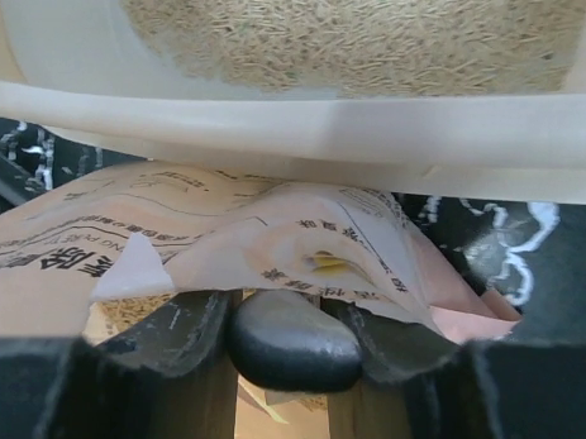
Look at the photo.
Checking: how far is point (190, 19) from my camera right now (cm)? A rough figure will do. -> 29 cm or so.
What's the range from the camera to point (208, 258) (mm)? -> The depth is 123 mm.
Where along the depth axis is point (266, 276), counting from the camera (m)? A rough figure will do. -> It's 0.12 m away.
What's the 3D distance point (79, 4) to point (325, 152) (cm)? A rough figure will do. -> Approximately 22 cm.
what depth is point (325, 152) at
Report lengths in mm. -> Estimated at 152 mm.
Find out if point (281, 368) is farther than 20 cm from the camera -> no
